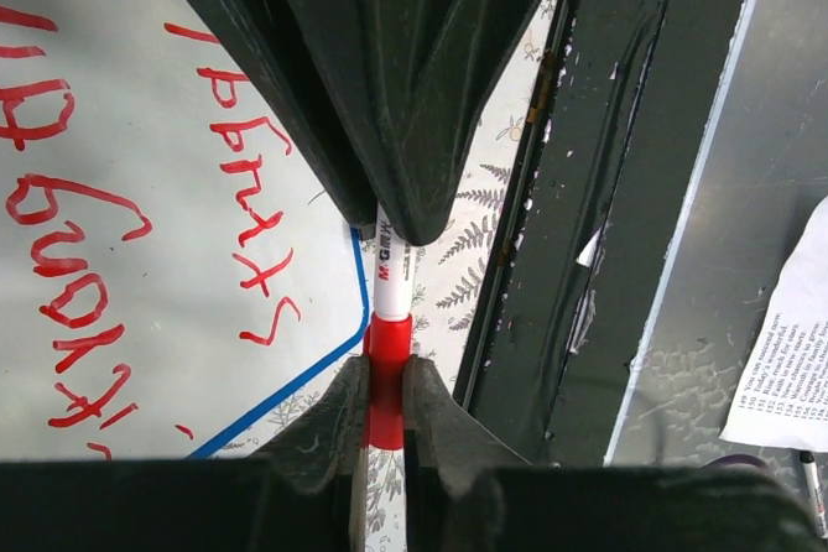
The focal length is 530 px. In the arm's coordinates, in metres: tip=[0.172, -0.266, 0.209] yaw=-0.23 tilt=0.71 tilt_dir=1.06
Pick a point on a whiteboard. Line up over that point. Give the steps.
Whiteboard: at (123, 291)
Where the gripper would land: (334, 286)
Gap right in the image: about -0.082 m
Gap up in the image: about 0.016 m
Image right, in the arm's axes = (cos(yaw), sin(yaw)) = (cos(-0.23), sin(-0.23)) = (0.974, -0.228)
Image up, in the arm's axes = (-sin(yaw), cos(yaw)) = (0.228, 0.974)
Move = gap right * image right + gap up * image up = -0.082 * (0.974, -0.228) + 0.016 * (0.228, 0.974) = (-0.076, 0.034) m
Goal = tip + move = (0.172, -0.266) + (-0.076, 0.034) = (0.096, -0.232) m
Length of the move = sqrt((-0.076)^2 + 0.034^2) = 0.083 m
Lined up already (within 0.02 m)? 0.083 >= 0.02, so no
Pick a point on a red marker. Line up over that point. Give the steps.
Red marker: at (389, 337)
Where the gripper would land: (334, 286)
Gap right in the image: about -0.004 m
Gap up in the image: about 0.012 m, ignoring height (the point only appears below the landing spot because of the viewpoint)
Image right, in the arm's axes = (cos(yaw), sin(yaw)) = (cos(-0.23), sin(-0.23)) = (0.974, -0.228)
Image up, in the arm's axes = (-sin(yaw), cos(yaw)) = (0.228, 0.974)
Move = gap right * image right + gap up * image up = -0.004 * (0.974, -0.228) + 0.012 * (0.228, 0.974) = (-0.001, 0.013) m
Goal = tip + move = (0.172, -0.266) + (-0.001, 0.013) = (0.171, -0.253) m
Length of the move = sqrt((-0.001)^2 + 0.013^2) = 0.013 m
Lined up already (within 0.02 m)? 0.013 < 0.02, so yes
